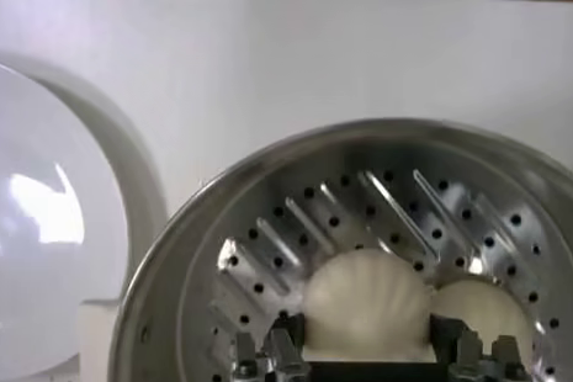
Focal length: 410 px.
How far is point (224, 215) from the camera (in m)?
0.260
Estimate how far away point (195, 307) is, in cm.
27.5
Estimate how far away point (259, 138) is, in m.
0.405
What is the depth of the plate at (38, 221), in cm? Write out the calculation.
Physical size ≈ 29.1 cm
Edges: (39, 84), (39, 371)
Size in pixels = 371 - 84 = 287 px
Depth = focal length * physical size / size in pixels = 410 * 29.1 / 287 = 41.6 cm
